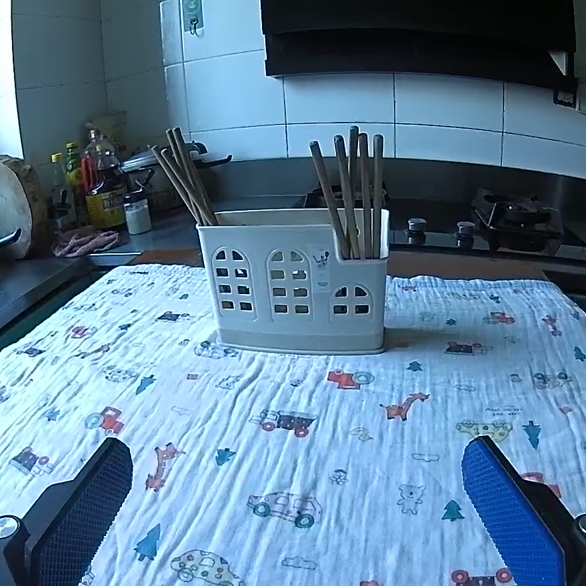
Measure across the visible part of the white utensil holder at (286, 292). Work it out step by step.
True span ≈ 18.5 cm
Opposite edges: (209, 281), (385, 281)
Span in pixels = 385 - 209 = 176 px
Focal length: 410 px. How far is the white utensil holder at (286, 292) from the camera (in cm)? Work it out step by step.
Distance = focal length * true span / span in pixels = 410 * 18.5 / 176 = 43.1 cm
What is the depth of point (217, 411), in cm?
36.8
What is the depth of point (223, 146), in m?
1.227
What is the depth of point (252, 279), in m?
0.419
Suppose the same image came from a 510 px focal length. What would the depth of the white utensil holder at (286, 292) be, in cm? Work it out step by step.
Distance = focal length * true span / span in pixels = 510 * 18.5 / 176 = 53.6 cm
